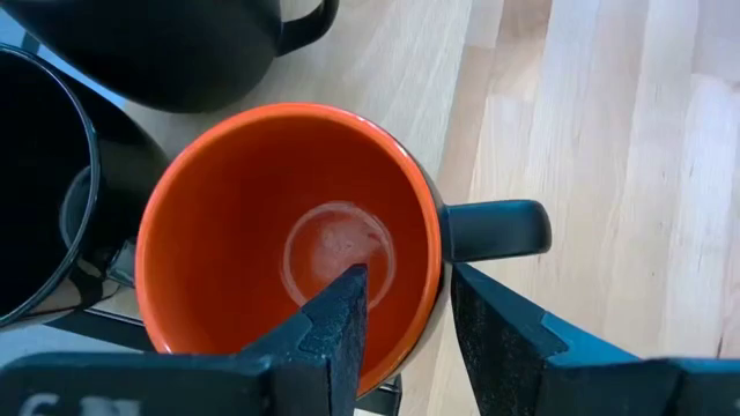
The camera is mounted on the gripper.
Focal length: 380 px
On the wrist cam picture, the handle is away from where the fingers aim, vertically, by 1.1 centimeters up.
The arm's lateral step to align the jaws with the handle is 2.9 centimeters right.
With the gripper as reference, the orange-red mug sits to the left.
For the fingertips to be even with the orange-red mug, the arm must advance 4.2 centimeters.
The forward distance from the fingertips along the gripper's axis to the handle is 1.1 centimeters.
